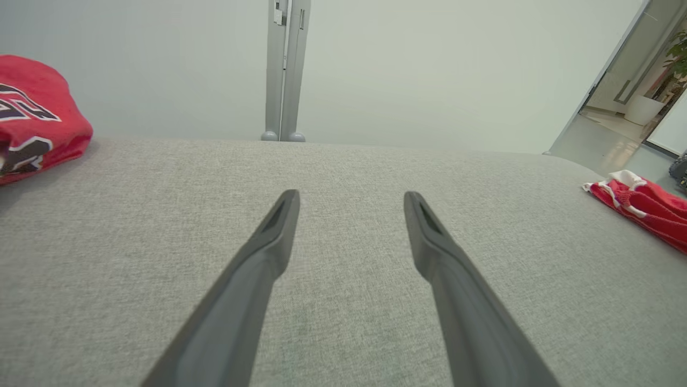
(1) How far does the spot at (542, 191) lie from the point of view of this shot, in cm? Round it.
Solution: The spot at (542, 191) is at a depth of 34 cm.
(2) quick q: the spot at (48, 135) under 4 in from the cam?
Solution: no
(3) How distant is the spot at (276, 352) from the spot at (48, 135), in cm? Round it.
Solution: The spot at (276, 352) lies at a distance from the spot at (48, 135) of about 23 cm.
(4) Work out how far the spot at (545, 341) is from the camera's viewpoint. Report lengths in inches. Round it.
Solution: Along the camera's viewing axis, the spot at (545, 341) is 6 in out.
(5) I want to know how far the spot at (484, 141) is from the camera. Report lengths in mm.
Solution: The distance between the lens and the spot at (484, 141) is 832 mm.
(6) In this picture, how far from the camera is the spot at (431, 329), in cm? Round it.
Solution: From the viewpoint of this photo, the spot at (431, 329) is 15 cm away.
